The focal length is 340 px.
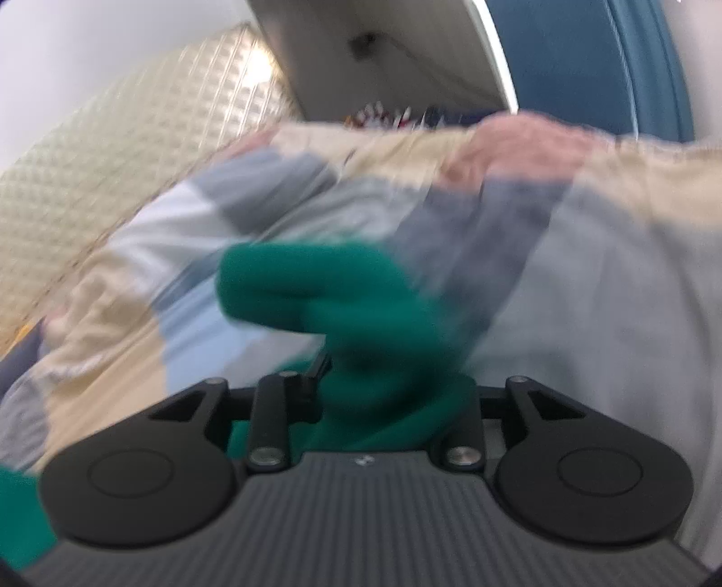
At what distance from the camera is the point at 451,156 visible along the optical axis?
1.286 ft

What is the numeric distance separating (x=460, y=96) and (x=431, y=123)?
151mm

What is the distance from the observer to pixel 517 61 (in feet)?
2.37

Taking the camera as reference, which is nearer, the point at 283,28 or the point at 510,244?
the point at 510,244

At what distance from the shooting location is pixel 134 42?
0.63 metres

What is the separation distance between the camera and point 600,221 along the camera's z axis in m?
0.15

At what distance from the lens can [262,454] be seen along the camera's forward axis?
5.8cm

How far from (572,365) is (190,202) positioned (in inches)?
17.71

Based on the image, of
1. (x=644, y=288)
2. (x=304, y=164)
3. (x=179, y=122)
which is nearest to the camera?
(x=644, y=288)

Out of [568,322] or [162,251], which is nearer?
[568,322]

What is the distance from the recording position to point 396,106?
112.0cm

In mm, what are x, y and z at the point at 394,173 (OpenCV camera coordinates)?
(37, -144, 434)

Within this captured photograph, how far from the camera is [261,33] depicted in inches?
31.39

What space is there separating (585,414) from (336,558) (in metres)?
0.06

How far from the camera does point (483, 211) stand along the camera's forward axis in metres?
0.23

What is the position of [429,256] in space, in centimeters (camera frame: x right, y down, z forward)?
(4.6, -1.8, 24.5)

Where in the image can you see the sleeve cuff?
(316, 289)

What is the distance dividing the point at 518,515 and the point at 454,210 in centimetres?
26.4
